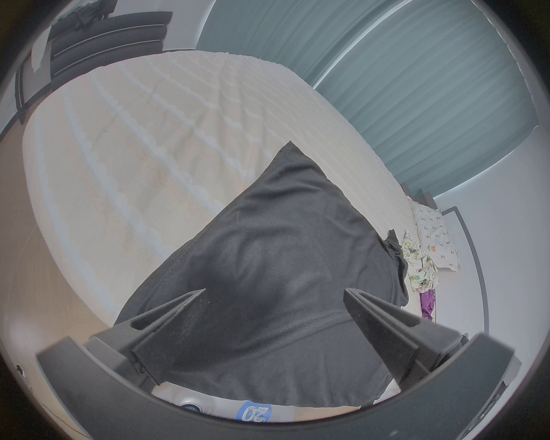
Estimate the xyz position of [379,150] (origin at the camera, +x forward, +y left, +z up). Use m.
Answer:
(1.251, -1.081, 0.716)

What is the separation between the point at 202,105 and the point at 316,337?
44.2 centimetres

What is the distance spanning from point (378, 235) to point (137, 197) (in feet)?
1.731

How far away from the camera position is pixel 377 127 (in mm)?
1106

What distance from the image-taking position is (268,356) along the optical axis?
0.437 feet

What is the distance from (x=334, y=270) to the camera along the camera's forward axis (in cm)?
23.7

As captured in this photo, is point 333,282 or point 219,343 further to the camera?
point 333,282

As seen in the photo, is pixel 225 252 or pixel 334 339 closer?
pixel 225 252

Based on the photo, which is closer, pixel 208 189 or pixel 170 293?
pixel 170 293

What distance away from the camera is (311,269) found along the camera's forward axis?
21.1cm

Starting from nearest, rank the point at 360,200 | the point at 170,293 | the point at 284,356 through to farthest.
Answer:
the point at 170,293 < the point at 284,356 < the point at 360,200

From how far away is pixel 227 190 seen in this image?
0.194 meters

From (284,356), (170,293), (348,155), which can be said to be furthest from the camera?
(348,155)

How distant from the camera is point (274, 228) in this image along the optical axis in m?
0.201

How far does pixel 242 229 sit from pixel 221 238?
0.028 meters

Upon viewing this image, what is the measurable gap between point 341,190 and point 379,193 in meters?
0.399

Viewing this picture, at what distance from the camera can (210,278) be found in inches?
5.31

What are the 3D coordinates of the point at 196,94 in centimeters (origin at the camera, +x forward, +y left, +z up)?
(23.4, 16.4, 26.6)

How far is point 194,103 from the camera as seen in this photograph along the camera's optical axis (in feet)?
0.726

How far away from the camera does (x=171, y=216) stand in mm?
143

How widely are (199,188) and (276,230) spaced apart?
114 millimetres

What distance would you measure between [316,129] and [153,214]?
53.1 centimetres

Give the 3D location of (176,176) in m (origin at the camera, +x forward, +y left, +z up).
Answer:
(0.161, 0.123, 0.055)
